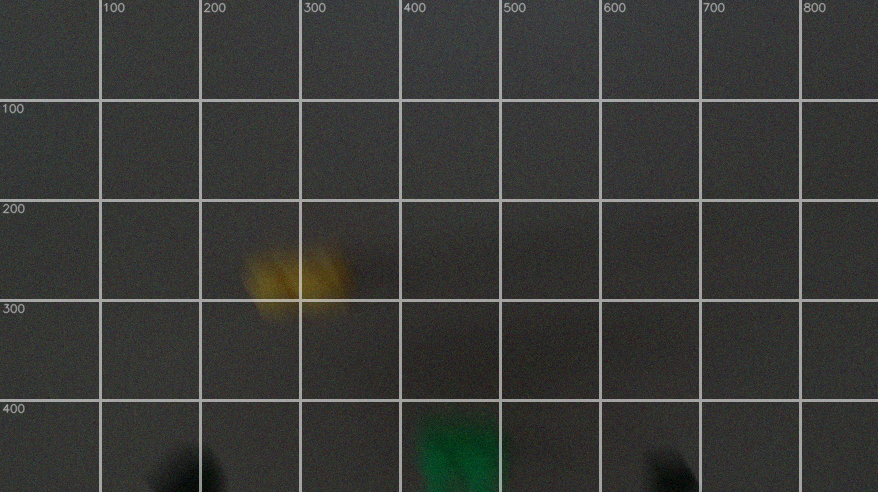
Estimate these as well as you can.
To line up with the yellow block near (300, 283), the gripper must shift left.
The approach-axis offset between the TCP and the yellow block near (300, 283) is 14.0 in.
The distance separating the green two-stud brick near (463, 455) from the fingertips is 15.9 in.
